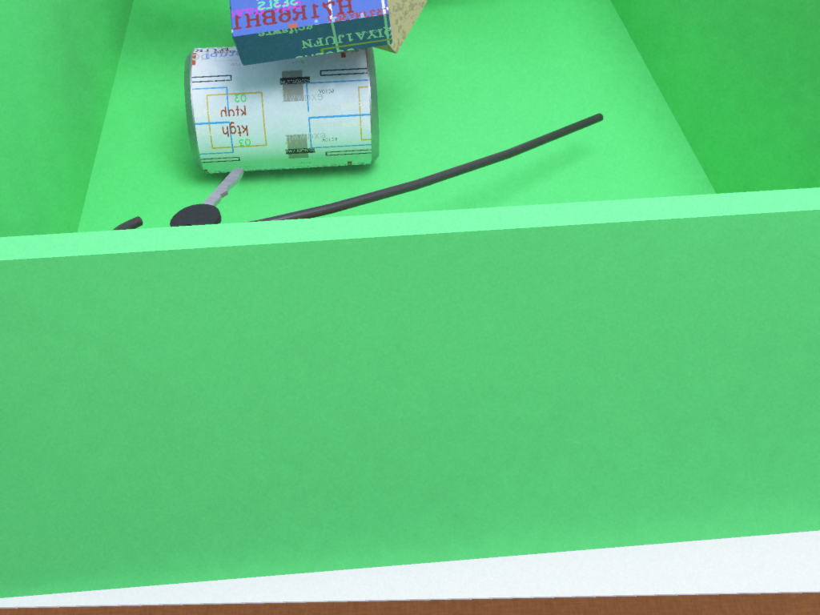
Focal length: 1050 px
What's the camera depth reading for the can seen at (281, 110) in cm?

60.2 centimeters

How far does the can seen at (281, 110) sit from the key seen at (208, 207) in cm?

11.5 centimeters

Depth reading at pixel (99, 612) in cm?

116.7 centimeters

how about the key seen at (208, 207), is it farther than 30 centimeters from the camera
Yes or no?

yes

